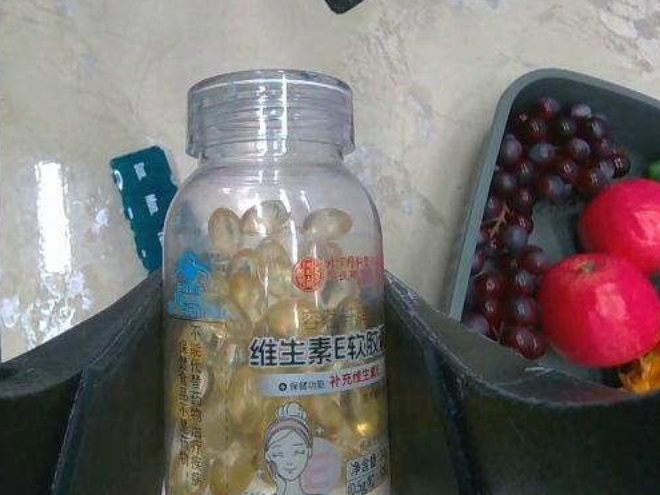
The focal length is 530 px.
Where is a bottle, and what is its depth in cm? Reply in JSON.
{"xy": [275, 339], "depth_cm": 9.7}
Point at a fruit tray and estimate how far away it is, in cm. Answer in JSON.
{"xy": [648, 130], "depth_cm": 43.4}
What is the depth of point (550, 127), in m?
0.41
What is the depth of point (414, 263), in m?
0.41
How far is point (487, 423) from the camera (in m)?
0.06
